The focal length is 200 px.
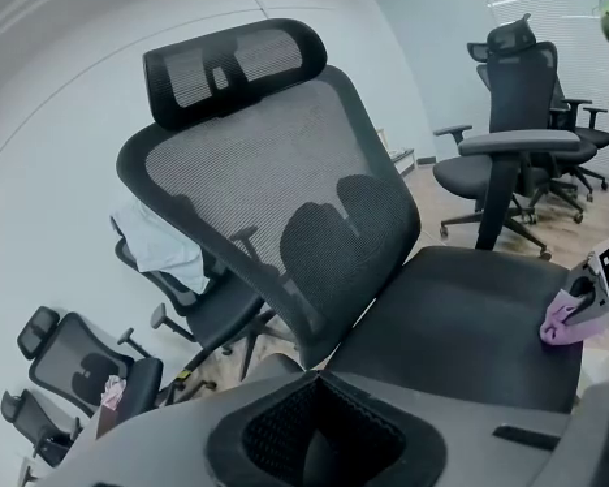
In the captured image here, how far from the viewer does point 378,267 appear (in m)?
0.433

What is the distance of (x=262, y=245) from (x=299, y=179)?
0.142m

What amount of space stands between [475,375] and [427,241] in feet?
3.735

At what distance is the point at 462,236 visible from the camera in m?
1.049

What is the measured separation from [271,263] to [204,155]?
0.685 ft

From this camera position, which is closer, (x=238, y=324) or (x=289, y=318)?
(x=289, y=318)

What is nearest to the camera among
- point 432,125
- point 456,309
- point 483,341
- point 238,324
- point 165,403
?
point 483,341

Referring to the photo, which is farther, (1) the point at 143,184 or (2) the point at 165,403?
(2) the point at 165,403

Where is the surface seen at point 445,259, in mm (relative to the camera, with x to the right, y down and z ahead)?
(369, 32, 444)

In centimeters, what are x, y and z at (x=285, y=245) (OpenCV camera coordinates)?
(-3.2, 0.3, 33.0)

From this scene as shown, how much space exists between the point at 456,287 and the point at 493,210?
20.7cm

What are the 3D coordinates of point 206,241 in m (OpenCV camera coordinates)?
(-0.145, -0.006, 0.278)

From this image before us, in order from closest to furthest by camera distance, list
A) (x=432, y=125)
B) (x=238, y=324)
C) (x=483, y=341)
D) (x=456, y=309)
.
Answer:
(x=483, y=341), (x=456, y=309), (x=238, y=324), (x=432, y=125)

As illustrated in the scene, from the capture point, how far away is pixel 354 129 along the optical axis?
0.423 meters

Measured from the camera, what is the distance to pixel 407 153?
5.285 feet

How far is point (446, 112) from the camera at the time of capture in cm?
175.8

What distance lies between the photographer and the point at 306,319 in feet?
1.057

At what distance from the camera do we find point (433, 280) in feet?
1.366

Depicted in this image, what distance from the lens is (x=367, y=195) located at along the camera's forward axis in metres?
0.414

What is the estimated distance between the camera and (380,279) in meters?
0.459

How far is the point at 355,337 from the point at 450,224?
1.138m

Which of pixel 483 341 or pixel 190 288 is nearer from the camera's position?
pixel 483 341

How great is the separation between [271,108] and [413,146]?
242.9cm
